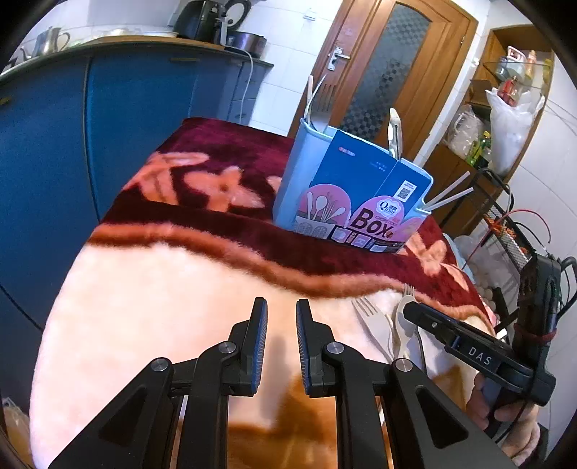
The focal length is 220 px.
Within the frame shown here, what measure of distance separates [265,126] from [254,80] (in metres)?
0.38

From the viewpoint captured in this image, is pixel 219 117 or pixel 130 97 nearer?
pixel 130 97

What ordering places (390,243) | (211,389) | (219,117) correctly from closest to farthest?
(211,389) < (390,243) < (219,117)

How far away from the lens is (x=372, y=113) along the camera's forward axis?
1.17m

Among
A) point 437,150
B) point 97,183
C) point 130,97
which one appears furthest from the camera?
point 437,150

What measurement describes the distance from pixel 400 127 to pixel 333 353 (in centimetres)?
27.4

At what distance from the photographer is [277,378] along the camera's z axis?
131mm

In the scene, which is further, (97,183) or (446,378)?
(97,183)

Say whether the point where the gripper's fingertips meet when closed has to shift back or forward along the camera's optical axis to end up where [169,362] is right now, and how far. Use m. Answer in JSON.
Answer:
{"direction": "back", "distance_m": 0.064}

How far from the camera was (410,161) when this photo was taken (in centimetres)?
128.8

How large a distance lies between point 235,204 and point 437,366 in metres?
0.29

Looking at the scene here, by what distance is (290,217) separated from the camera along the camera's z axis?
0.23 m

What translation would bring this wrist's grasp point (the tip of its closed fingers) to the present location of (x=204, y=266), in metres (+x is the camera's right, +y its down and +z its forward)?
(-0.064, -0.019, 0.043)

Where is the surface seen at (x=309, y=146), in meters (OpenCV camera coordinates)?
(0.023, -0.089, 0.182)

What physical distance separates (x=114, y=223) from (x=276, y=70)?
149.7 cm

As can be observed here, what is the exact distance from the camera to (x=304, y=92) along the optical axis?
119.7 cm

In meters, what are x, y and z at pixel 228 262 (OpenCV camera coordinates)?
(-0.046, 0.013, 0.183)

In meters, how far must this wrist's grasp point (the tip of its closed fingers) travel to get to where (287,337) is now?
0.04

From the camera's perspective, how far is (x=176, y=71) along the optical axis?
494 mm

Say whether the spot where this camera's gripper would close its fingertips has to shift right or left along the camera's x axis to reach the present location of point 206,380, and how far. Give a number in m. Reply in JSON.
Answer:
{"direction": "left", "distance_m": 0.025}

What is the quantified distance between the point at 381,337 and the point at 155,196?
28.6 centimetres

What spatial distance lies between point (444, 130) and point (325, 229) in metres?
1.47

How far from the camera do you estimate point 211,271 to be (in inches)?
6.80

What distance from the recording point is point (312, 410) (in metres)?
0.12

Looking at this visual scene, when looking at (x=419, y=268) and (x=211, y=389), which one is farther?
(x=419, y=268)

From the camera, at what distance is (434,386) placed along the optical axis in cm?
5.0

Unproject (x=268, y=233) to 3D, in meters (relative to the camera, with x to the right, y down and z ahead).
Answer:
(-0.015, -0.014, 0.222)
